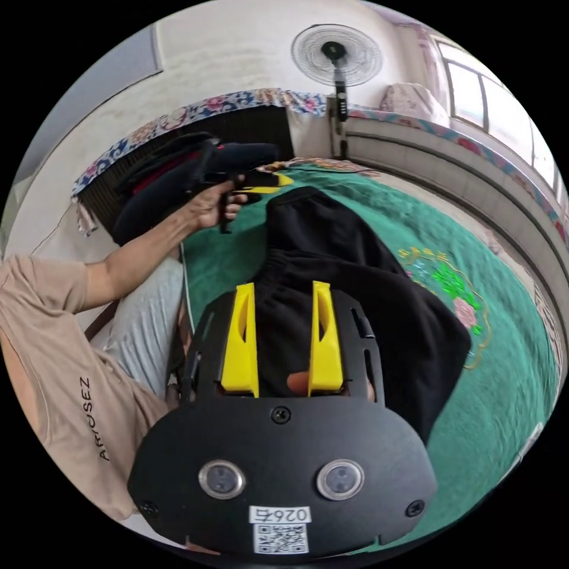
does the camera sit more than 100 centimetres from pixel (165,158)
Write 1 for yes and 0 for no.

0

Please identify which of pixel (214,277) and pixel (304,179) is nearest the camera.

pixel (214,277)

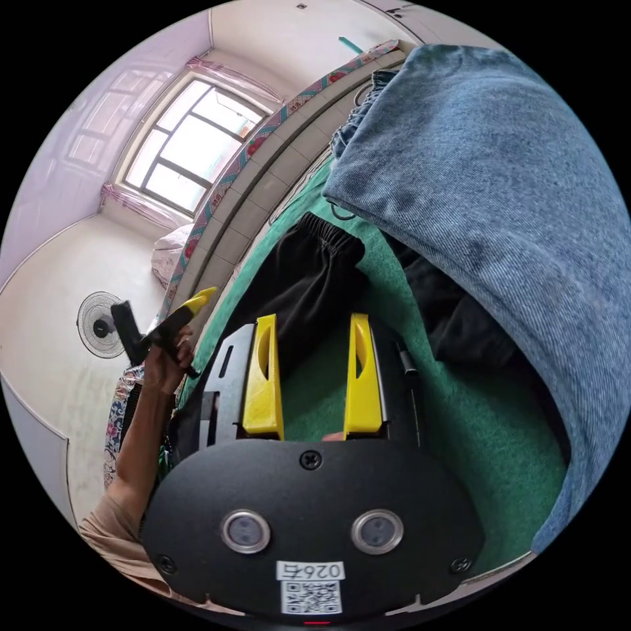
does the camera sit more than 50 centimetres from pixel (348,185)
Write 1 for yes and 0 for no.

0

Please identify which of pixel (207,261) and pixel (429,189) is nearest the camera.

pixel (429,189)

